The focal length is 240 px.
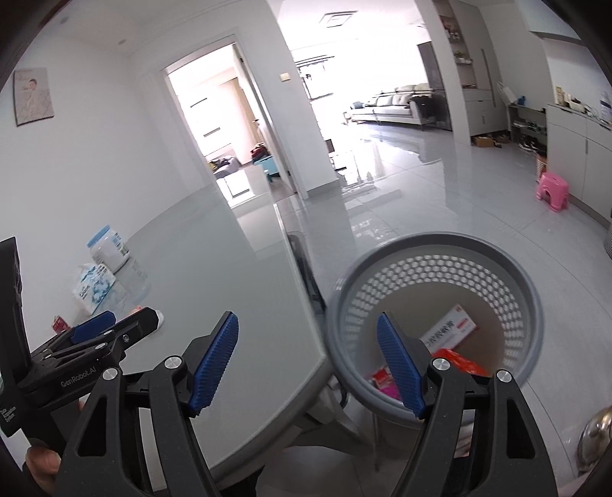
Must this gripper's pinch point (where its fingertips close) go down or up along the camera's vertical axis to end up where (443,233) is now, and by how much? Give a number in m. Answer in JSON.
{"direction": "up", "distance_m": 0.076}

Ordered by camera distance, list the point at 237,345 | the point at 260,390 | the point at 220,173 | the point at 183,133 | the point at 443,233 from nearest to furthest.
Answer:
the point at 260,390 < the point at 237,345 < the point at 443,233 < the point at 183,133 < the point at 220,173

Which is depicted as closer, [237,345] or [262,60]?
[237,345]

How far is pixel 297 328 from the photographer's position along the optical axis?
236 mm

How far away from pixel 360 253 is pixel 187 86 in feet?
18.932

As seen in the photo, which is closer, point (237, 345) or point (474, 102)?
point (237, 345)

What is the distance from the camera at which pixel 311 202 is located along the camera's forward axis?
2.399 meters

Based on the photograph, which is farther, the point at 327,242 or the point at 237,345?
the point at 327,242

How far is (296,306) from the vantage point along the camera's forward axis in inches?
10.30

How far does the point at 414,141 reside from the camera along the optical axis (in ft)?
10.194

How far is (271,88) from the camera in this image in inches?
69.90

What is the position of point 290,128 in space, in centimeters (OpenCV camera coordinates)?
(-15.9, -129.7, 204.4)

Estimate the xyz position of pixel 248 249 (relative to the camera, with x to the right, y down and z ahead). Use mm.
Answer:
(-104, -19, 404)

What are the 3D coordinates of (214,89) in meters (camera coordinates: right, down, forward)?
(-2.353, -4.341, 4.424)

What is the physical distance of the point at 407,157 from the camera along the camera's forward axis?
262.8 centimetres

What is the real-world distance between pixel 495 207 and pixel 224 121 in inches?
236.40

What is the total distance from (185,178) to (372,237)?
1.885m

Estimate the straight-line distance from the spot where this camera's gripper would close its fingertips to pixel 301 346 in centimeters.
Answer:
9.9

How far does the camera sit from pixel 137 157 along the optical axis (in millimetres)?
1446

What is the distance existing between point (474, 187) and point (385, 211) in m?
0.925

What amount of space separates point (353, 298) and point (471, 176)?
7.674ft

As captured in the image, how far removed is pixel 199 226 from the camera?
2.031 feet

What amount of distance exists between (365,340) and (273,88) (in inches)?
90.77

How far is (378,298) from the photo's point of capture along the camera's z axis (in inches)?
13.94

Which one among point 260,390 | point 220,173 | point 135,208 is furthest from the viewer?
point 220,173

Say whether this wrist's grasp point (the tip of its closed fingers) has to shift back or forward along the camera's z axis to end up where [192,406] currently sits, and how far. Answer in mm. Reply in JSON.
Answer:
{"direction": "back", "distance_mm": 72}

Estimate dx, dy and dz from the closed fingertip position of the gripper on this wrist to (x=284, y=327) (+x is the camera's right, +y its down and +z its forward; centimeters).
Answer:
(-2.5, 3.4, 11.3)
